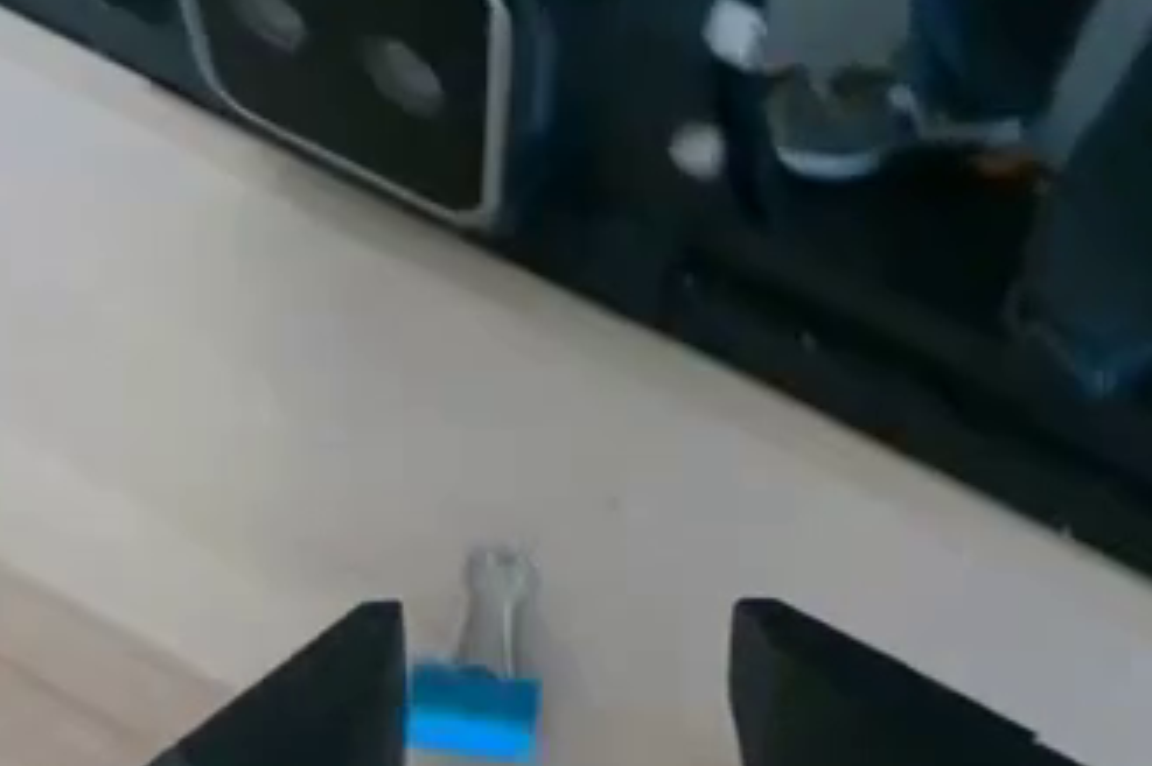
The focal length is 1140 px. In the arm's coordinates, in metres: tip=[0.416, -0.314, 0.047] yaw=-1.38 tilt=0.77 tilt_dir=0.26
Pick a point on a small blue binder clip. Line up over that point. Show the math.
Small blue binder clip: at (474, 701)
Spot straight below the gripper: (571, 700)
Offset right in the picture: about -0.011 m
Offset up in the picture: about -0.001 m
Picture right, in the arm's axes = (cos(yaw), sin(yaw)) = (cos(-1.38), sin(-1.38)) = (0.190, -0.982)
Picture up, in the arm's axes = (-sin(yaw), cos(yaw)) = (0.982, 0.190)
Move = offset right * picture right + offset up * picture up = -0.011 * (0.190, -0.982) + (-0.001) * (0.982, 0.190) = (-0.003, 0.011) m
Target = tip + move = (0.416, -0.314) + (-0.003, 0.011) = (0.413, -0.303) m
Length of the move = sqrt((-0.003)^2 + 0.011^2) = 0.011 m
Lined up already (within 0.02 m)? 0.011 < 0.02, so yes
